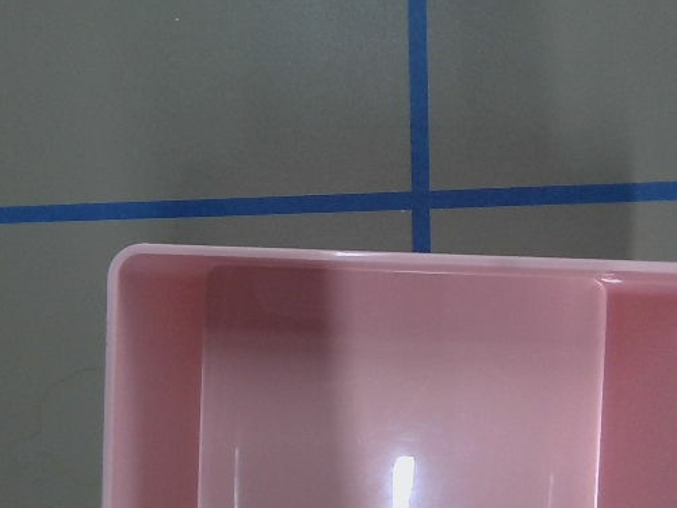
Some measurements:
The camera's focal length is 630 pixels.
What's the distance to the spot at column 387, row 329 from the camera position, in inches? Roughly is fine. About 14 in
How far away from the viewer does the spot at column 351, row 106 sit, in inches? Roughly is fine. About 14 in
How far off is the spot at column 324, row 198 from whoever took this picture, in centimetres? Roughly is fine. About 36 cm
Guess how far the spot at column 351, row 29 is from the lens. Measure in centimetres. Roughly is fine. About 35 cm
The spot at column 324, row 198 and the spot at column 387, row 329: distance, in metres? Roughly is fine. About 0.08 m
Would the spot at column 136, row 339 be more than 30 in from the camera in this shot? No
